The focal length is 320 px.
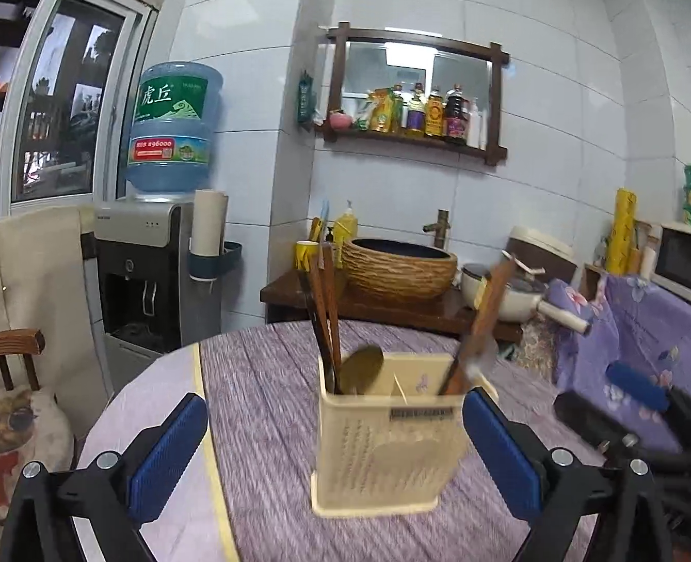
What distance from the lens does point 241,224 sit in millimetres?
941

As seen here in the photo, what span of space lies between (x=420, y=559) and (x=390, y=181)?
1.223m

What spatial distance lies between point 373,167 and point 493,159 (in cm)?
49.0

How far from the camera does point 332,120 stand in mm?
1117

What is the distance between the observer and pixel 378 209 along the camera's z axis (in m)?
1.259

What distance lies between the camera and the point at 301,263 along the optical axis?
1.163 meters

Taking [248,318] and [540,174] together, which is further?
[540,174]

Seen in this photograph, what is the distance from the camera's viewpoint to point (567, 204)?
1.121m

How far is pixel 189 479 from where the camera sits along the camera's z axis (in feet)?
0.833

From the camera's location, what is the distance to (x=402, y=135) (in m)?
1.091

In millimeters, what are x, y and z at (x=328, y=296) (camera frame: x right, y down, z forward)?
(-14, 13, 252)

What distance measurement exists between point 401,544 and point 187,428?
0.258m

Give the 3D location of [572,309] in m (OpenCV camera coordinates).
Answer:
(0.654, 0.068, 0.738)

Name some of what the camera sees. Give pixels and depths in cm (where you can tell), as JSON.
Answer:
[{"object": "cream plastic utensil holder", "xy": [379, 440], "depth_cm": 21.8}, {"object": "cat cushion", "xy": [9, 445]}, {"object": "woven basin", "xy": [398, 270], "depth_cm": 87.4}, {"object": "water dispenser", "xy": [147, 275]}]

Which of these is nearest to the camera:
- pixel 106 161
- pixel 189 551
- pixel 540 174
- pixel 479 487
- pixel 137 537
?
pixel 137 537

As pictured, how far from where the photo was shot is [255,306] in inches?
39.42

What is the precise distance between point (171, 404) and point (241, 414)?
0.101 meters

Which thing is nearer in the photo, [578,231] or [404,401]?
[404,401]
